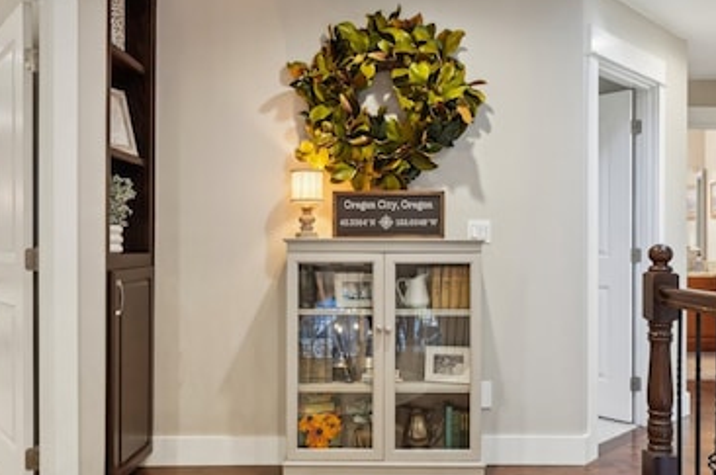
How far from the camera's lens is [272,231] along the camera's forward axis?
11.2 ft

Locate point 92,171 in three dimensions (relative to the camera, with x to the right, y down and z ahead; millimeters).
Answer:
(-1055, -262, 2759)

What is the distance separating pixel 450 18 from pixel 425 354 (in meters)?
1.67

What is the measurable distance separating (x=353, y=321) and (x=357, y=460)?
63cm

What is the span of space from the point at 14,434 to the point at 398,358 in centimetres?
163

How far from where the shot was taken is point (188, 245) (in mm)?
3401

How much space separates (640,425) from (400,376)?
1874 millimetres

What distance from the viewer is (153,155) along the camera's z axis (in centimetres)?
337

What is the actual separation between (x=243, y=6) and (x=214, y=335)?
5.37 feet

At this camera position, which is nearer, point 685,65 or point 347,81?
point 347,81

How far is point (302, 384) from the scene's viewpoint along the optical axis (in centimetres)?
311

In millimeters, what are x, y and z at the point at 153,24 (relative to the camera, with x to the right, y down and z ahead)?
(-992, -1034, 3391)

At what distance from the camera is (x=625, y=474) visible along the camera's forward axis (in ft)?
10.4

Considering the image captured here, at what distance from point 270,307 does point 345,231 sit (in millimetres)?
569

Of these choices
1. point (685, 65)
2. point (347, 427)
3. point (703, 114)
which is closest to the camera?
point (347, 427)

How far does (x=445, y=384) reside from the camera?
10.2ft

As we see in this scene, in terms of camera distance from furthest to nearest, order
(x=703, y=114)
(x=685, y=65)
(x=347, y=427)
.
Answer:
(x=703, y=114) → (x=685, y=65) → (x=347, y=427)

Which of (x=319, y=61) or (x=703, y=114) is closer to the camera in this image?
(x=319, y=61)

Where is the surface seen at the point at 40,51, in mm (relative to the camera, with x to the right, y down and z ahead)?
(-1213, -707, 2673)

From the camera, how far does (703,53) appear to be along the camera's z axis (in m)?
4.64

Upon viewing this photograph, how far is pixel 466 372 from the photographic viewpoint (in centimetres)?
309

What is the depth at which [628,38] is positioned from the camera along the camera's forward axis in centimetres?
381

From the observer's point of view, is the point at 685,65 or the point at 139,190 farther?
the point at 685,65
